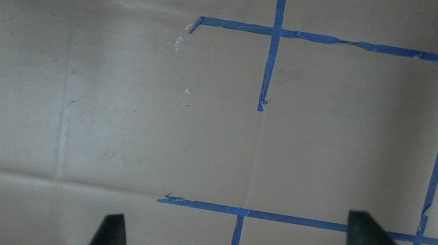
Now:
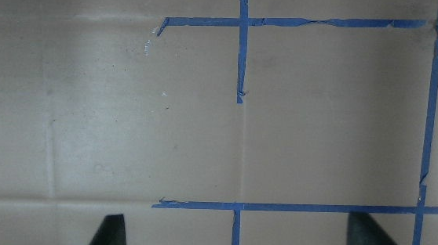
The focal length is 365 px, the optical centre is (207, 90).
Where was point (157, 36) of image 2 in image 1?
[189, 33]
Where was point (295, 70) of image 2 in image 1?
[319, 87]
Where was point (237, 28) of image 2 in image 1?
[269, 37]
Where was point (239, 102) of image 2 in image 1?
[260, 109]
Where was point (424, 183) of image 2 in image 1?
[426, 214]
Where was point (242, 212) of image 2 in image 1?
[246, 218]
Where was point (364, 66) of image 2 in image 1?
[386, 93]
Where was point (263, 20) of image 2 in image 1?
[295, 33]
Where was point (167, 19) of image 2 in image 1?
[202, 18]
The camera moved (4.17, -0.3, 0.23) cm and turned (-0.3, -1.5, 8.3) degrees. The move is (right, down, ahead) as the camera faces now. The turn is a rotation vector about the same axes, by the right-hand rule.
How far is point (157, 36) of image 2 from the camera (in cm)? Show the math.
In image 1: (189, 33)
Lens distortion: small
Without the rotation = (189, 33) rotated by (0.3, 1.5, -8.3) degrees = (190, 34)
Parallax in x = 190 - 157 = 33 px
Pixels from centre = 190 - 207 = -17 px
Depth = (focal length * move right - pixels from centre * move ahead) / parallax = (365 * 4.17 - (-17) * 0.23) / 33 = (1522.05 - (-3.91)) / 33 = 1525.96 / 33 = 46.2 cm
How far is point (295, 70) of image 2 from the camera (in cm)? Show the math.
In image 1: (319, 87)
Lens distortion: small
Without the rotation = (319, 87) rotated by (0.3, 1.5, -8.3) degrees = (328, 68)
Parallax in x = 328 - 295 = 33 px
Pixels from centre = 328 - 207 = 121 px
Depth = (focal length * move right - pixels from centre * move ahead) / parallax = (365 * 4.17 - 121 * 0.23) / 33 = (1522.05 - 27.83) / 33 = 1494.22 / 33 = 45.3 cm
